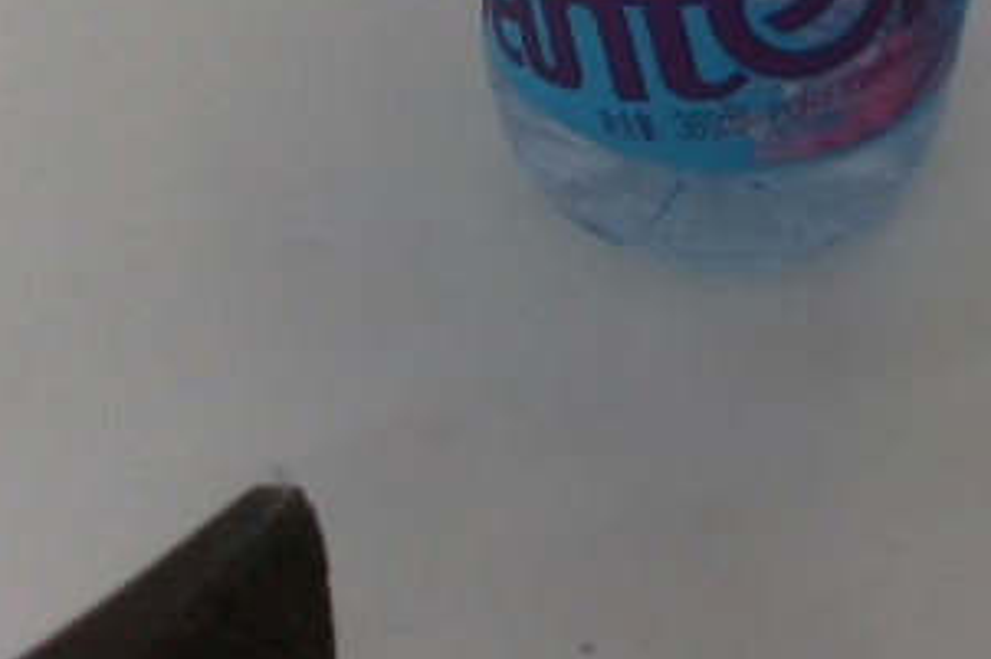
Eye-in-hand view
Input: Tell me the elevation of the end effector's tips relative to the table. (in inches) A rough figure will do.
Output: 2 inches
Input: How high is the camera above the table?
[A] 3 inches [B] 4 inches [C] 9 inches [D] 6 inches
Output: D
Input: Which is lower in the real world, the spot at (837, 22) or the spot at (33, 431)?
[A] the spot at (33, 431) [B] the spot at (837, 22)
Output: A
